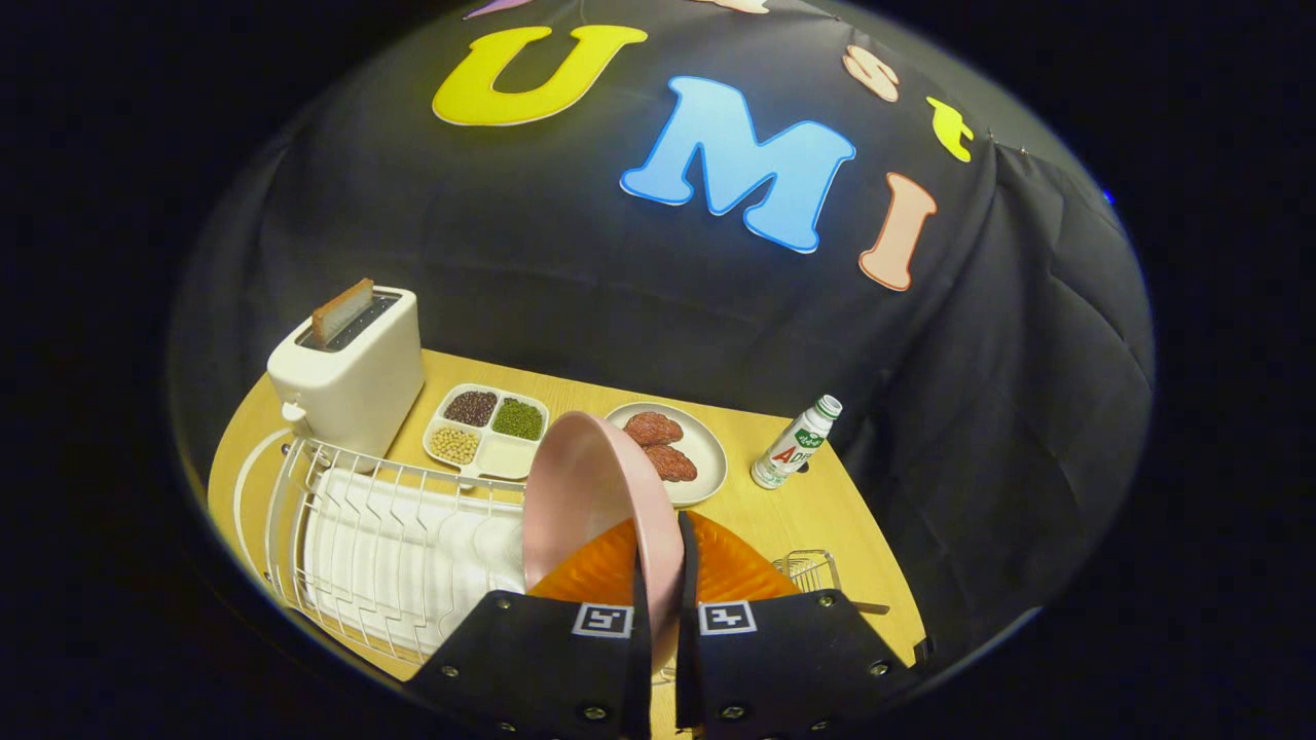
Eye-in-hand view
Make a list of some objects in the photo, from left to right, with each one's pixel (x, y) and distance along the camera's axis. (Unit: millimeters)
white divided plate: [500, 455], 373 mm
raw meat patty: [648, 429], 509 mm
raw meat patty: [669, 463], 462 mm
white divided plate: [698, 443], 541 mm
blue letter M: [800, 194], 444 mm
white bottle: [808, 432], 440 mm

